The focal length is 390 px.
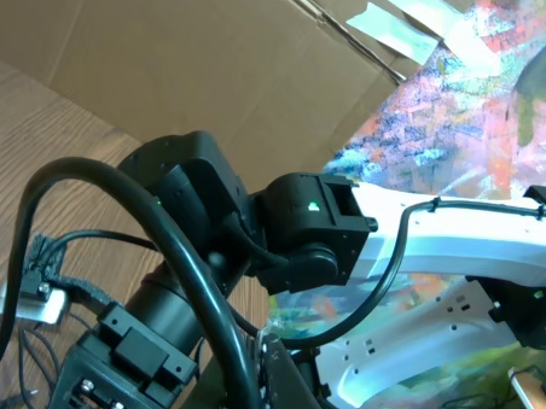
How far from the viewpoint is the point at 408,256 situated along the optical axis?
0.309 metres

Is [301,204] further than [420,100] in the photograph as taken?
No

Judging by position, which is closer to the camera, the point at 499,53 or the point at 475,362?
the point at 499,53

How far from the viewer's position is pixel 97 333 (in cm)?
22.8

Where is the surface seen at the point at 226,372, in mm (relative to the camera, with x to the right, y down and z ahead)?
(-8, 30, 68)

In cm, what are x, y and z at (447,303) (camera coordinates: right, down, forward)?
(17.8, 10.1, 40.5)

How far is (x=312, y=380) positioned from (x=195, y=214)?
28.1 centimetres

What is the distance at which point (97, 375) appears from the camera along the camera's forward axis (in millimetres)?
213

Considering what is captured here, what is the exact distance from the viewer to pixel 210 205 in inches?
10.12

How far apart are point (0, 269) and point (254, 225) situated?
385 millimetres

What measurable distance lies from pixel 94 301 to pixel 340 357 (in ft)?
0.917

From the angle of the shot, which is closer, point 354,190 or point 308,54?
point 354,190

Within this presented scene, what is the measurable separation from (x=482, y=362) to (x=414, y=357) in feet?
3.795

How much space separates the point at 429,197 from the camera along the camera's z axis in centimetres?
32.9

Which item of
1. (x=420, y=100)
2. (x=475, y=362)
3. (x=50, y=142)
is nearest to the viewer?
(x=50, y=142)

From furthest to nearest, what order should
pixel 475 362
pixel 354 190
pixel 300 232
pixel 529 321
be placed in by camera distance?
pixel 475 362 → pixel 529 321 → pixel 354 190 → pixel 300 232

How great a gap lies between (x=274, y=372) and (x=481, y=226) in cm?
29.2

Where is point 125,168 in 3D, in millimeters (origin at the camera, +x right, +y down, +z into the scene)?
(-100, -25, 262)

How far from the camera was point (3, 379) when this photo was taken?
0.393 meters

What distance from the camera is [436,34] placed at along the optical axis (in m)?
0.777

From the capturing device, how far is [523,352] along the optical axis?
1.304 metres

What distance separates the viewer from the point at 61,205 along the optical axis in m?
0.607

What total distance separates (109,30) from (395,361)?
0.762 meters
